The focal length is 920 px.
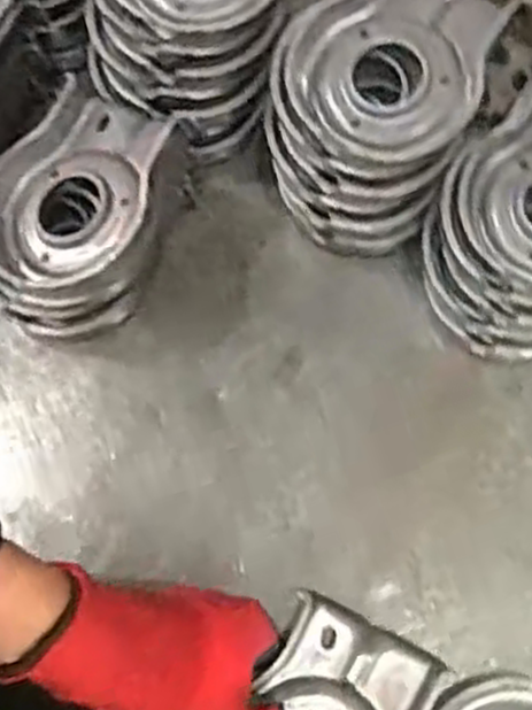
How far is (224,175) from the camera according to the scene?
602 millimetres

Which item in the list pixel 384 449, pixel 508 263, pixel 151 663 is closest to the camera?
pixel 151 663

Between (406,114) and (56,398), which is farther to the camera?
(56,398)

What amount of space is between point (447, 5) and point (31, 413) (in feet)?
1.09

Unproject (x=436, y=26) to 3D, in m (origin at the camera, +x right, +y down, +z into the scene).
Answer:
(0.094, -0.182, 0.500)

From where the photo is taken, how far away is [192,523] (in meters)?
0.52

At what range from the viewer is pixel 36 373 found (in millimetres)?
558

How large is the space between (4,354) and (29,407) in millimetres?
38

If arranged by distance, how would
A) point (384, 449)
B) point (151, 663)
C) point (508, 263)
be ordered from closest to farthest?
1. point (151, 663)
2. point (508, 263)
3. point (384, 449)

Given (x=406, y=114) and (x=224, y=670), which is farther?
(x=406, y=114)

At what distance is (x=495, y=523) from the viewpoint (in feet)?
1.65

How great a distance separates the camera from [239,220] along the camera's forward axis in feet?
1.92

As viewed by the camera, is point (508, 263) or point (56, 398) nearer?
point (508, 263)

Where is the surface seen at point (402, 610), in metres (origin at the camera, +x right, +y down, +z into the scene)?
(0.075, 0.140, 0.497)

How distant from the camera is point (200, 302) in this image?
569 mm

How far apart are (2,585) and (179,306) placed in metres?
0.25

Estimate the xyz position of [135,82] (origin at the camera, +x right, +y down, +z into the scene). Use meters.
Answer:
(-0.075, -0.159, 0.541)

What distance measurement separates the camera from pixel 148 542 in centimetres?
51.4

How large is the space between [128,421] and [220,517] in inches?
3.11

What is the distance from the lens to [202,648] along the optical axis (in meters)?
0.41

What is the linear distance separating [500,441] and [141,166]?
25.4 cm

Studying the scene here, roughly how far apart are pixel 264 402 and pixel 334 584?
111 mm

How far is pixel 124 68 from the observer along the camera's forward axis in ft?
1.77
